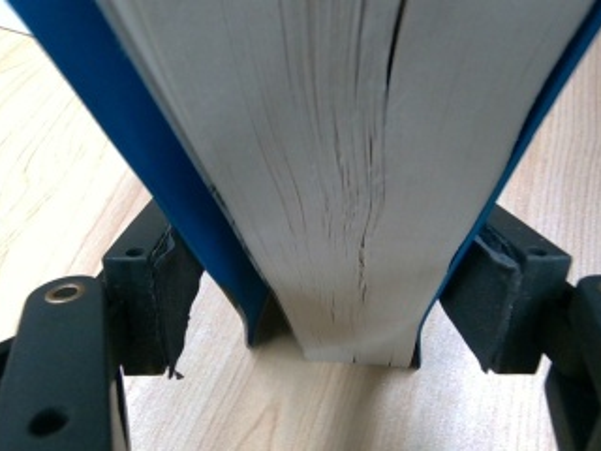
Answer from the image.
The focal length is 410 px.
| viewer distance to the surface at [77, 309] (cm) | 6.6 |
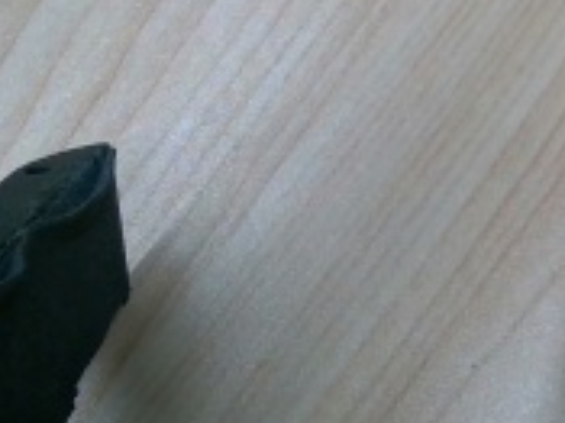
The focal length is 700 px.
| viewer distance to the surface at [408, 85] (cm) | 11.4 |
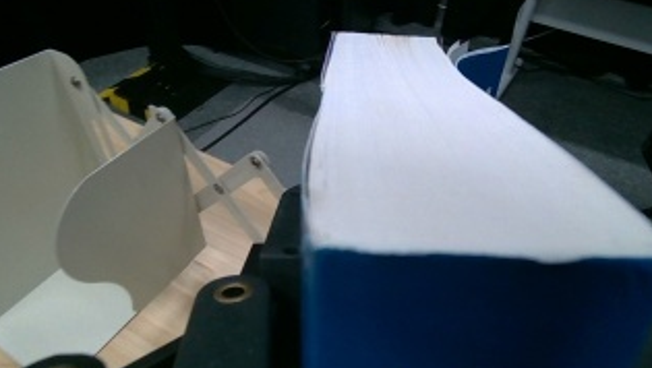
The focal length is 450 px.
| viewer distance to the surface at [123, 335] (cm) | 34.9 |
